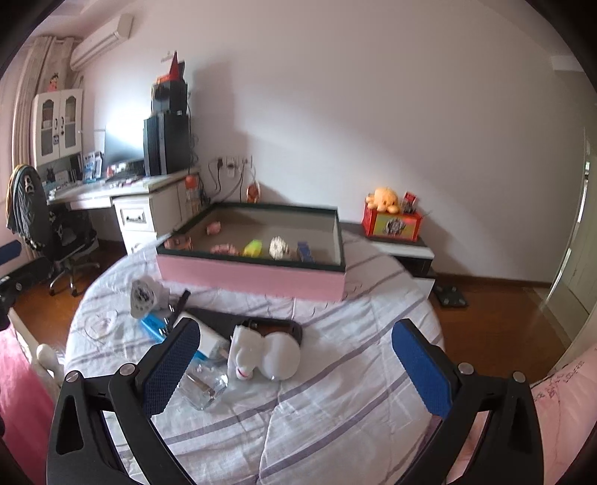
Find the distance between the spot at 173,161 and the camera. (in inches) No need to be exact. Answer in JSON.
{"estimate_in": 44}
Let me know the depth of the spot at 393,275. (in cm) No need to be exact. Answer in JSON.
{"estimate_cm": 36}
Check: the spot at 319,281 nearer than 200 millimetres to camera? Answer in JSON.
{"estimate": false}
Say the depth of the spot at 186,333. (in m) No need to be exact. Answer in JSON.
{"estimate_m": 0.09}
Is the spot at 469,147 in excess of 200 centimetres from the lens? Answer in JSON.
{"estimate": false}
